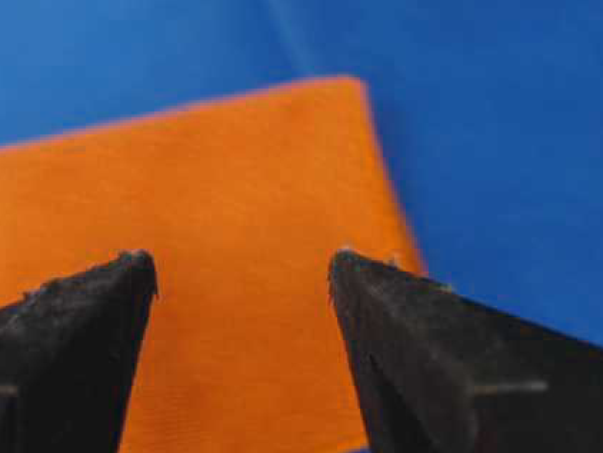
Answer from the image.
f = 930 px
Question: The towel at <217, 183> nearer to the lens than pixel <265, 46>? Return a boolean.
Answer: true

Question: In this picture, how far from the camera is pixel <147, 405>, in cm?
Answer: 30.2 cm

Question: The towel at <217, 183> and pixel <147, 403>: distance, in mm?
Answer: 87 mm

